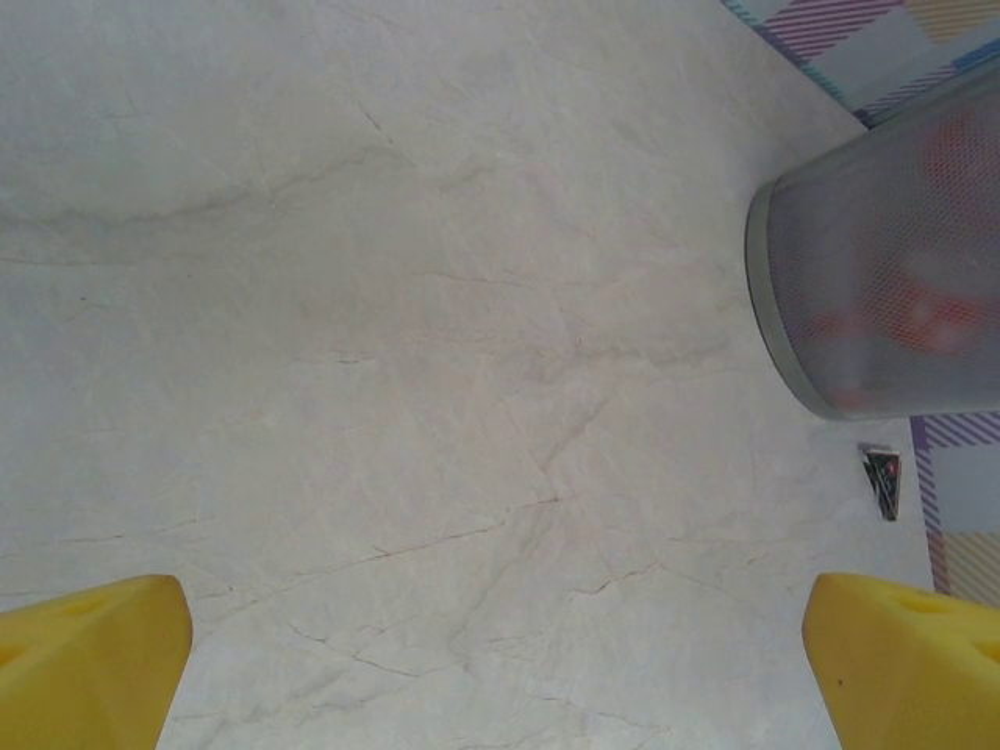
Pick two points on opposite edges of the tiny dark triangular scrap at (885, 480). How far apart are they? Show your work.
True size ≈ 6.1 cm
Endpoints: (879, 449), (893, 519)
Size in pixels = sqrt((893 - 879)^2 + (519 - 449)^2) = 71 px
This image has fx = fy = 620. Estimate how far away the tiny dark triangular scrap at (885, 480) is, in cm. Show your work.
Depth = focal length * true size / size in pixels = 620 * 6.1 / 71 = 53.3 cm
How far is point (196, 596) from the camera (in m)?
0.204
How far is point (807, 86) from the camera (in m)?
0.599
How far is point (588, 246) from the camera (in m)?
0.357
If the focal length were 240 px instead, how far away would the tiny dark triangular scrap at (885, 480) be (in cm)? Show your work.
Depth = focal length * true size / size in pixels = 240 * 6.1 / 71 = 20.6 cm
